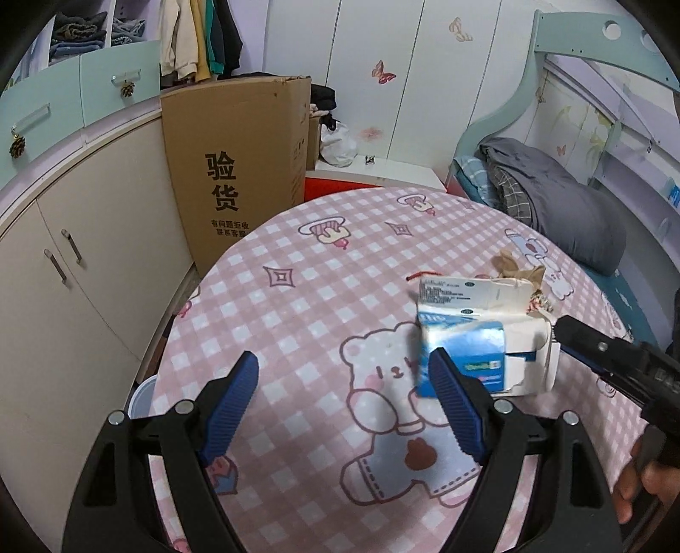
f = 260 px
Prompt: Any idea how far the surface at (237, 389) is from the surface at (158, 132)? Round it.
Response: ~36 in

Prompt: Pick the farther one: the surface at (369, 66) or the surface at (437, 340).
Response: the surface at (369, 66)

Prompt: Please give distance of the surface at (225, 297) from the surface at (439, 288). Round it.
Response: ~6 in

Prompt: distance from camera to the surface at (225, 297)? Round it.
Response: ~7 in

Prompt: The surface at (158, 132) closer than the surface at (439, 288)?
Response: no

Prompt: The surface at (237, 389) vs the surface at (313, 264): is the first one farther from the camera?
Response: no

Prompt: I'd like to know the distance between the surface at (369, 66) and the surface at (313, 264). Round it.
Response: ~51 in

